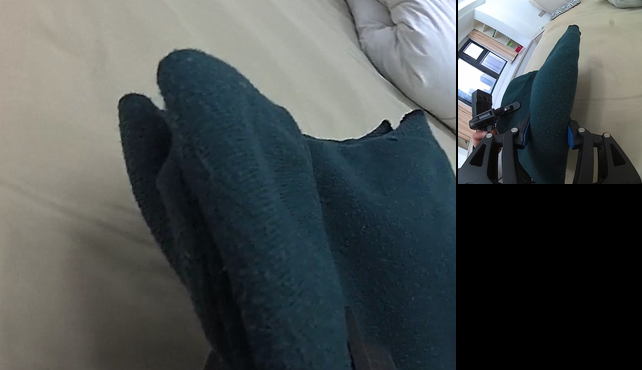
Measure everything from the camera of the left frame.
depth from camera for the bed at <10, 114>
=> Around 7.1 inches.
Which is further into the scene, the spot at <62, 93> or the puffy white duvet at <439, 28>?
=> Probably the puffy white duvet at <439, 28>.
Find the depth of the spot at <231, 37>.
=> Somewhere near 13.9 inches.
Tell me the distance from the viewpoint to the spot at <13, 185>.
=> I'd estimate 6.5 inches.
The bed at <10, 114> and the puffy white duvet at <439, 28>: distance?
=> Just about 25.6 inches.
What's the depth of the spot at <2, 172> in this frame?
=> Around 6.4 inches.
